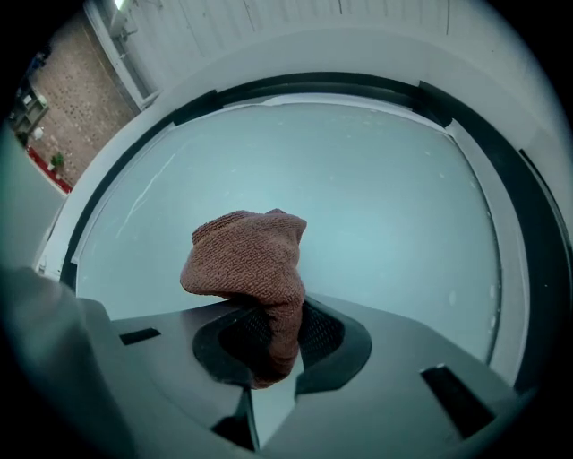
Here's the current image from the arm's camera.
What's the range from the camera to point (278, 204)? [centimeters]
16.6 centimeters
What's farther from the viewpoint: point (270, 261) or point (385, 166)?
point (385, 166)
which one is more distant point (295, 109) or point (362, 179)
point (295, 109)
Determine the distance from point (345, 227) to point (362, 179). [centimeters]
8.0 centimeters
